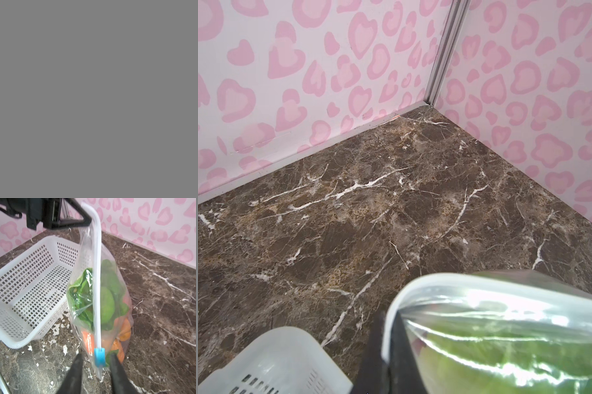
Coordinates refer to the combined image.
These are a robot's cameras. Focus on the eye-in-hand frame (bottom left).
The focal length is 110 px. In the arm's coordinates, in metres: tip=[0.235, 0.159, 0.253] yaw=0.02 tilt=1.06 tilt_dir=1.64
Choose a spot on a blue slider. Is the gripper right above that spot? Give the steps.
Blue slider: at (99, 357)
Spot straight below the gripper: (95, 360)
Gap right in the image ≈ 0.004 m
Gap up in the image ≈ 0.003 m
Image right, in the arm's axes = (cos(yaw), sin(yaw)) = (cos(0.02), sin(0.02)) = (1.000, 0.020)
Image up, in the arm's axes = (-sin(yaw), cos(yaw)) = (-0.020, 1.000)
Move = gap right · image right + gap up · image up = 0.004 · (1.000, 0.020) + 0.003 · (-0.020, 1.000) = (0.004, 0.003) m
Target = tip + move = (0.235, 0.159) + (0.004, 0.003) = (0.239, 0.162) m
Length of the move = √(0.004² + 0.003²) = 0.005 m
Lined up (within 0.02 m)? 0.005 < 0.02, so yes
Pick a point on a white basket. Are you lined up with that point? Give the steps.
White basket: at (14, 345)
Spot straight below the gripper: (95, 360)
Gap right in the image ≈ -0.183 m
Gap up in the image ≈ 0.039 m
Image right, in the arm's axes = (cos(yaw), sin(yaw)) = (cos(0.02), sin(0.02)) = (1.000, 0.020)
Image up, in the arm's axes = (-sin(yaw), cos(yaw)) = (-0.020, 1.000)
Move = gap right · image right + gap up · image up = -0.183 · (1.000, 0.020) + 0.039 · (-0.020, 1.000) = (-0.184, 0.035) m
Target = tip + move = (0.235, 0.159) + (-0.184, 0.035) = (0.051, 0.194) m
Length of the move = √((-0.184)² + 0.035²) = 0.187 m
Lined up (within 0.02 m)? 0.187 ≥ 0.02, so no
